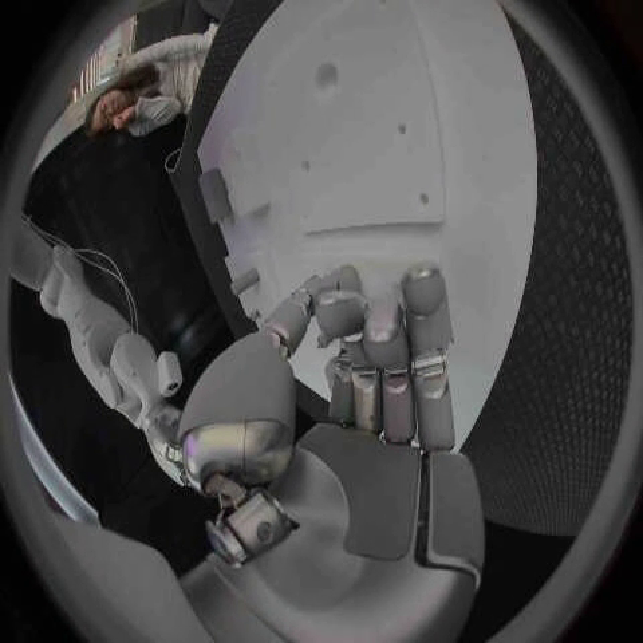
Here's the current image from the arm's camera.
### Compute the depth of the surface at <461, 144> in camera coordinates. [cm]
5.8 cm

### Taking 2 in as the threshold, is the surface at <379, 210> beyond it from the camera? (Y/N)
Y

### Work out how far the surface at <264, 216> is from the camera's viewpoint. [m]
0.181 m

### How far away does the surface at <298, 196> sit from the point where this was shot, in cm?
13.3 cm

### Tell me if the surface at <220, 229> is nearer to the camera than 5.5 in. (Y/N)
N

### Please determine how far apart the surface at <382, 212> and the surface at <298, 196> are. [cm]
7.2 cm

